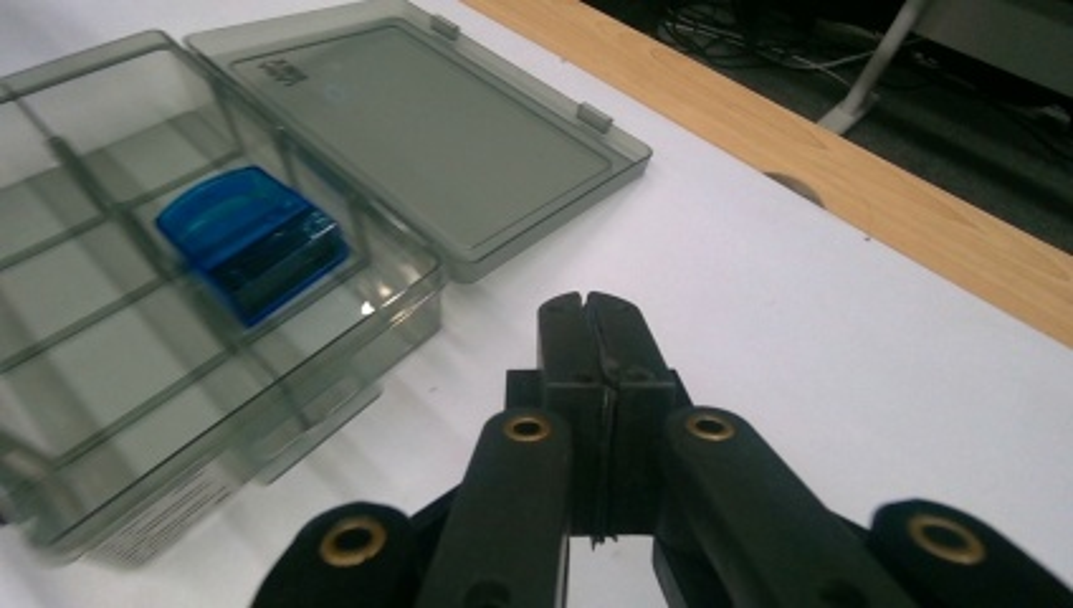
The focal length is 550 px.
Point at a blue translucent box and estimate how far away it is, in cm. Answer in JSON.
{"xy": [254, 239], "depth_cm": 21.5}
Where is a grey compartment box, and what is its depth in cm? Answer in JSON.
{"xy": [168, 404], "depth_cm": 19.3}
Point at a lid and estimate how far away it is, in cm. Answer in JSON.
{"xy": [474, 150], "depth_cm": 28.4}
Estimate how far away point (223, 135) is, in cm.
26.9
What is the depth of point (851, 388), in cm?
22.3
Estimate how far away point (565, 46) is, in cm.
38.5
